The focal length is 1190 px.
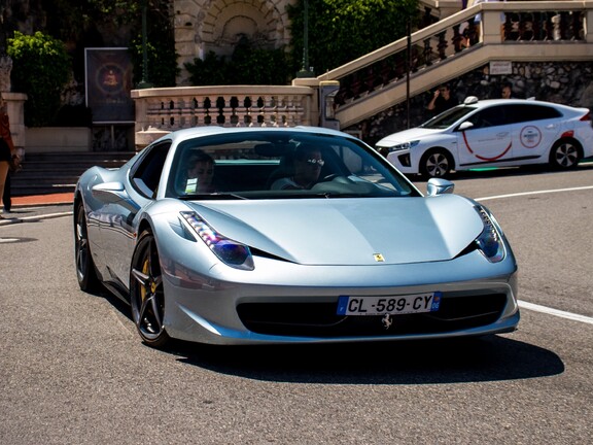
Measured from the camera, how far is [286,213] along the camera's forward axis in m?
6.64

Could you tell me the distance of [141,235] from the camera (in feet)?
22.8

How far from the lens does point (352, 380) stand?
5.87 metres

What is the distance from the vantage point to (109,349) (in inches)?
265

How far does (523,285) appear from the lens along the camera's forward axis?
372 inches

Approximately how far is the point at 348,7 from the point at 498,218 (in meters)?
17.4

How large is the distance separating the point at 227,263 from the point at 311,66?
1024 inches

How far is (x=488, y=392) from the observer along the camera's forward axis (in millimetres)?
5588

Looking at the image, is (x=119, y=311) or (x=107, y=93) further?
(x=107, y=93)

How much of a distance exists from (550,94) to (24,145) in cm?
1238

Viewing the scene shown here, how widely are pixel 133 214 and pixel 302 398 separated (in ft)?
7.81

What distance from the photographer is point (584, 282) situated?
972cm

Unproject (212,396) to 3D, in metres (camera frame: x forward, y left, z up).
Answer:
(5.54, 0.39, -0.81)

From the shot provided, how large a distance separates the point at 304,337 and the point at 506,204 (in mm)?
10940

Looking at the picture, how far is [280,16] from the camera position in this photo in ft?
106

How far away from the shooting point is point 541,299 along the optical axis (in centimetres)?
875

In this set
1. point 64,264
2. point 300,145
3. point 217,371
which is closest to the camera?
point 217,371

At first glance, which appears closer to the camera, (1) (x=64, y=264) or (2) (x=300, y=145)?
(2) (x=300, y=145)

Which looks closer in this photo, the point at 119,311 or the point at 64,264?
the point at 119,311

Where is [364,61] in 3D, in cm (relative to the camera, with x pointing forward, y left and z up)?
(2820, -162, 382)

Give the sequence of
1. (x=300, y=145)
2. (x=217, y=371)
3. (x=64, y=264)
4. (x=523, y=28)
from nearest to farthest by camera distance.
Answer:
(x=217, y=371)
(x=300, y=145)
(x=64, y=264)
(x=523, y=28)

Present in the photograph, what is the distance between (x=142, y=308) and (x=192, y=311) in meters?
0.74

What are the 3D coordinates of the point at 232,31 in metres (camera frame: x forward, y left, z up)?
(33.74, 1.83, 5.42)
